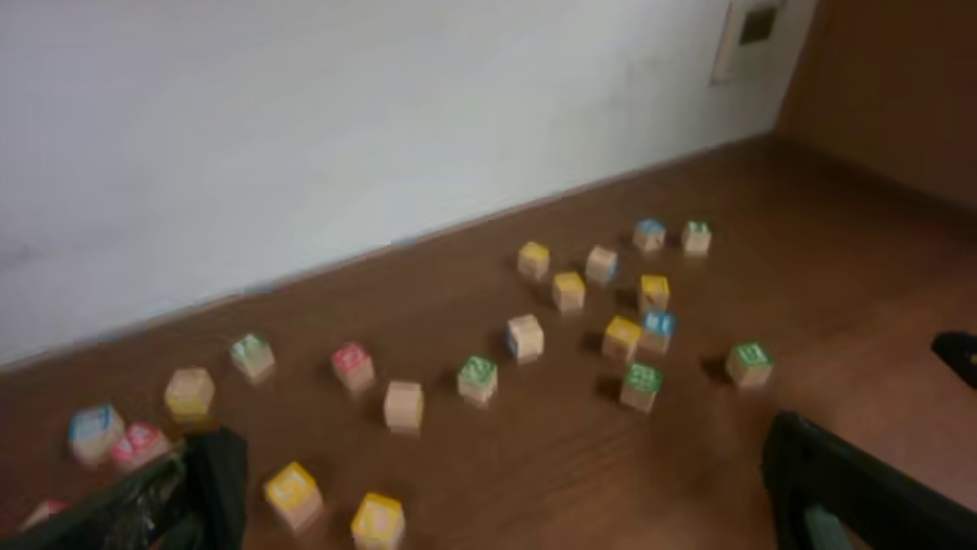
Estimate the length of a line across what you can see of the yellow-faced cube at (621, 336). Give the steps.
Real size: about 4.2 cm
Edge pixels: (615, 357), (627, 321)
Size in pixels = sqrt((627 - 615)^2 + (357 - 321)^2) = 38 px
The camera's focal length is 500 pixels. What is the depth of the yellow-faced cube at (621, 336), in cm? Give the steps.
Depth = focal length * real size / size in pixels = 500 * 4.2 / 38 = 55.3 cm
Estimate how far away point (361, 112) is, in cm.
58.2
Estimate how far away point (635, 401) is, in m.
0.496
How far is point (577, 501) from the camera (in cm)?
42.6
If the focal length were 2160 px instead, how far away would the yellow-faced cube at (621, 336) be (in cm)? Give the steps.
Depth = focal length * real size / size in pixels = 2160 * 4.2 / 38 = 238.7 cm
